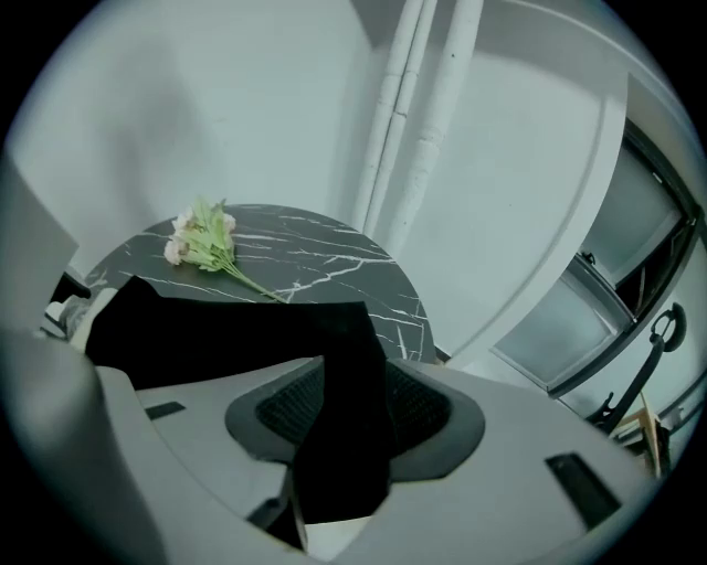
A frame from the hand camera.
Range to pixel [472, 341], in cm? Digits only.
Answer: 73.8
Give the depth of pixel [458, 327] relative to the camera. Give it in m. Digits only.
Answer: 0.755
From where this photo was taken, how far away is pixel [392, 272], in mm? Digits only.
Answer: 345
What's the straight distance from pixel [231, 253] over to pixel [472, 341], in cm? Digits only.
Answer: 104.0
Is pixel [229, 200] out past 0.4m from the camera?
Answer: Yes
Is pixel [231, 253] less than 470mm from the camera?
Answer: Yes
